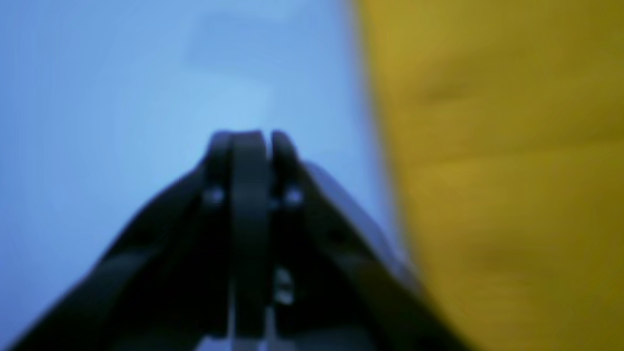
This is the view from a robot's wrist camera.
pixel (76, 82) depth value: 0.141 m
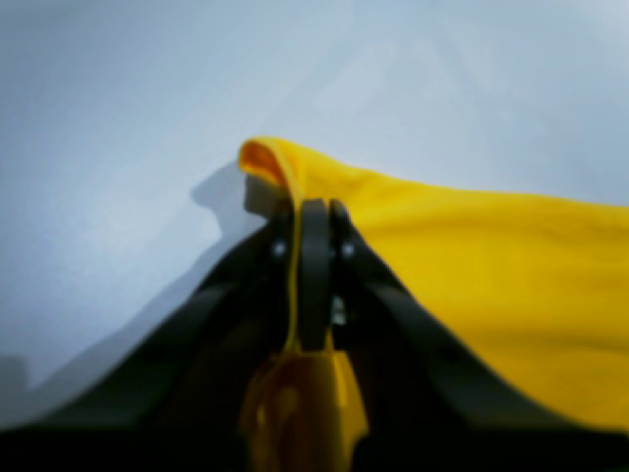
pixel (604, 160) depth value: 0.180 m
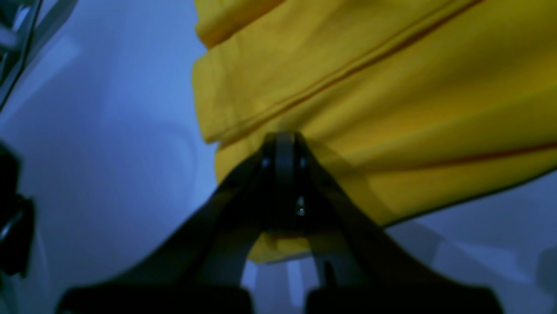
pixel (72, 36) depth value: 0.237 m
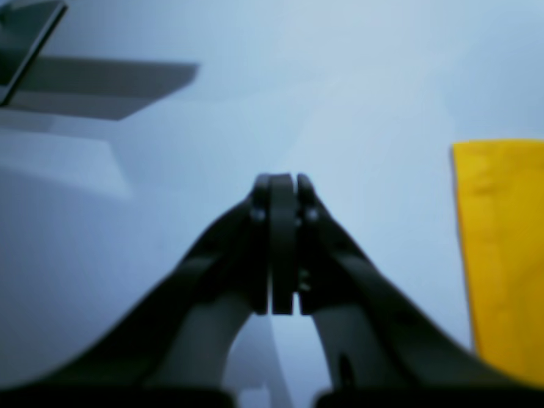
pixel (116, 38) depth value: 0.493 m
